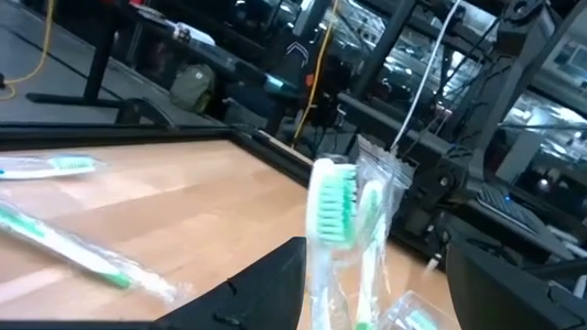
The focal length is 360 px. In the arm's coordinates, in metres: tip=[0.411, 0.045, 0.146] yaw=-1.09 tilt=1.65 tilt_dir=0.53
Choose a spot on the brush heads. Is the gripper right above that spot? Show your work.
Brush heads: at (337, 205)
Going straight down, the gripper lands: below the picture
Gap right in the picture: about -0.015 m
Gap up in the picture: about 0.016 m
Picture right, in the arm's axes = (cos(yaw), sin(yaw)) = (cos(-1.09), sin(-1.09)) = (0.462, -0.887)
Picture up, in the arm's axes = (-sin(yaw), cos(yaw)) = (0.887, 0.462)
Move = gap right * picture right + gap up * picture up = -0.015 * (0.462, -0.887) + 0.016 * (0.887, 0.462) = (0.007, 0.021) m
Goal = tip + move = (0.411, 0.045) + (0.007, 0.021) = (0.418, 0.066) m
Length of the move = sqrt(0.007^2 + 0.021^2) = 0.022 m
Lined up (within 0.02 m)? 0.022 >= 0.02, so no
